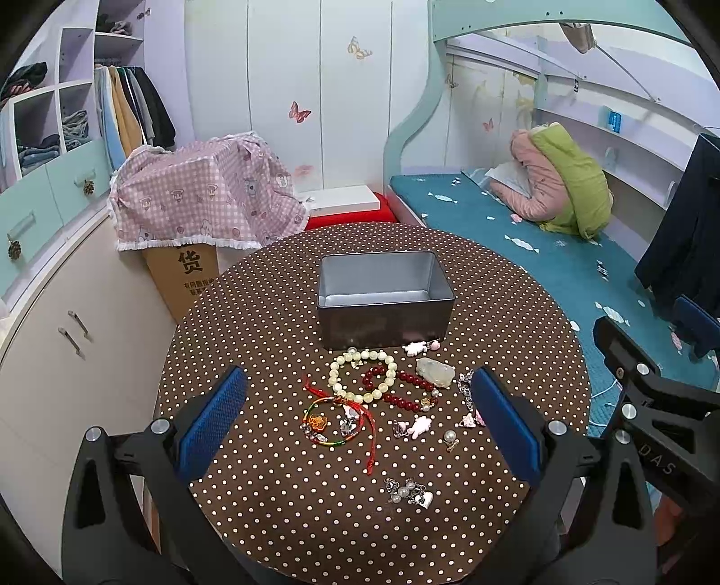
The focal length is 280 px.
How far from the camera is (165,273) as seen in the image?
0.950 m

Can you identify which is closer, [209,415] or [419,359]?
[209,415]

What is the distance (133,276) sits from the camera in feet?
2.677

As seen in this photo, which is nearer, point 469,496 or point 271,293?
point 469,496

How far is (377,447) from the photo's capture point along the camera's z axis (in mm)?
220

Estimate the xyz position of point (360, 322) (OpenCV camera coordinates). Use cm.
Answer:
(0.2, 3.3, 28.2)

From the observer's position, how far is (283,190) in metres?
1.297

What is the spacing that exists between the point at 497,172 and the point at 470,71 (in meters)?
0.706

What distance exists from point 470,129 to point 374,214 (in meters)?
0.920

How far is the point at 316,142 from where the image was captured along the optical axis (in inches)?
55.39

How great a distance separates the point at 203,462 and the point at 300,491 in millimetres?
170

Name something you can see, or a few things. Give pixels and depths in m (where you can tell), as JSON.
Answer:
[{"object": "clear stone", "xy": [436, 372]}, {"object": "red cord bracelet", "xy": [342, 419]}, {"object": "cream bead bracelet", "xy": [362, 376]}, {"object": "round polka-dot table", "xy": [270, 518], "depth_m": 0.163}, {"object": "red bead bracelet", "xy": [400, 389]}, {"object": "grey metal tin", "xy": [384, 299]}]

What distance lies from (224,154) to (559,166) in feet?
4.836

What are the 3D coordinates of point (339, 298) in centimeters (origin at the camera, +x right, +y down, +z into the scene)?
(-2.6, 1.1, 37.2)

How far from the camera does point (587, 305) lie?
724 mm

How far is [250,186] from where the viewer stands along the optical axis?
1.131 metres

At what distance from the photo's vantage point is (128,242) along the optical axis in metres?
0.746

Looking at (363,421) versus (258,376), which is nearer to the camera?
(363,421)
